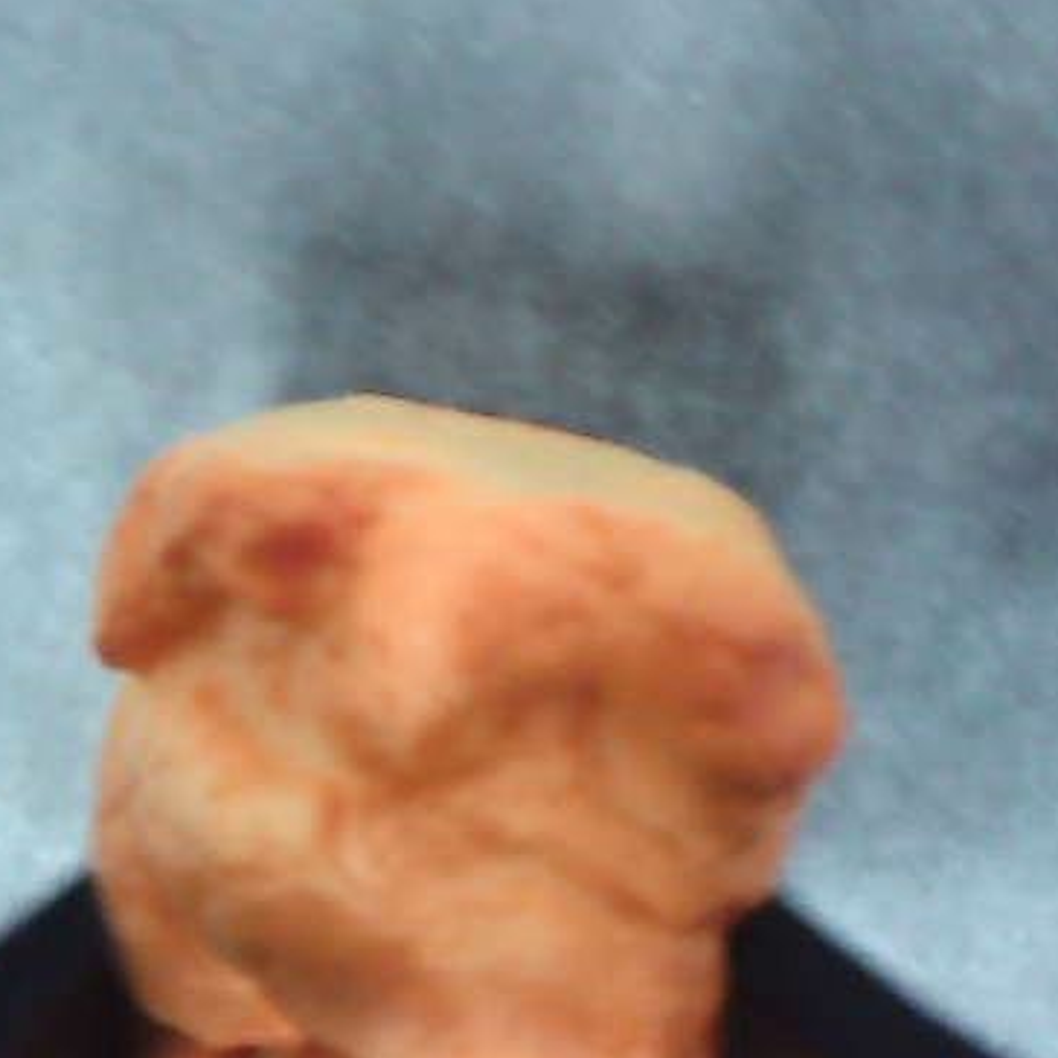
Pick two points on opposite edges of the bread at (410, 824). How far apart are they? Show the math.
True span ≈ 4.7 cm
Edge pixels: (97, 820), (789, 830)
Span in the image = √((789 - 97)² + (830 - 820)²) = 692 px
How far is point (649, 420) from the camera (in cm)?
11.6
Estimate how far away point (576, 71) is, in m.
0.109
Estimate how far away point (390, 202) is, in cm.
11.5
